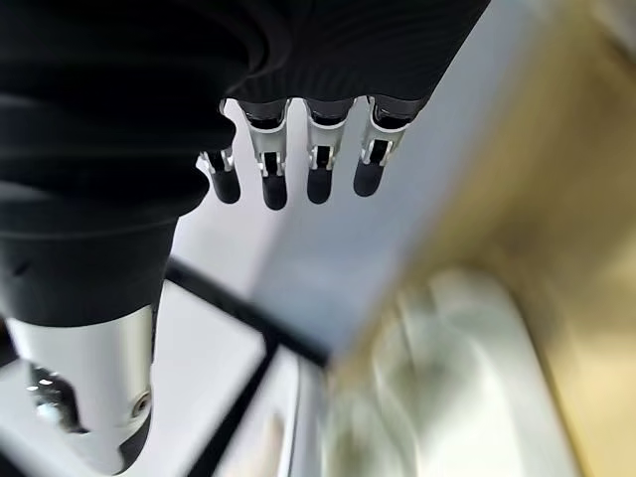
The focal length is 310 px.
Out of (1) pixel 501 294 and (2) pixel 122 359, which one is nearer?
(2) pixel 122 359

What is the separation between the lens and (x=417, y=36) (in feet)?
0.219

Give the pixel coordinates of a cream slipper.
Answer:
[446,397]

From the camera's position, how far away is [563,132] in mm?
237

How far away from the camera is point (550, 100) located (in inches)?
9.66

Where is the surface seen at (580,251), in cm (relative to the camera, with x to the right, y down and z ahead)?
(18.4, -0.1, 20.8)

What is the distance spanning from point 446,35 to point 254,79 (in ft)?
0.142

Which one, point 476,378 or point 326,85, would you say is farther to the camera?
point 476,378

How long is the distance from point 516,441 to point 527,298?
103 millimetres

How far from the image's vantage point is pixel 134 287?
67 millimetres

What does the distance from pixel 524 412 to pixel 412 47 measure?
0.205m

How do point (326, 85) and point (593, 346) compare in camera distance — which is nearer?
point (326, 85)

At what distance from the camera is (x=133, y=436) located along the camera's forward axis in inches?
3.33

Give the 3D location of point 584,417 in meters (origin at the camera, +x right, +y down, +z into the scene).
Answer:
(0.151, 0.088, 0.167)

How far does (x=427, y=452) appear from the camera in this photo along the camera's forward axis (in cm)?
21.1

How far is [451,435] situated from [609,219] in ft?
0.558

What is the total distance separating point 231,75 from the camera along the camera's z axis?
0.186 ft

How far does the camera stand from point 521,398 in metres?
0.186
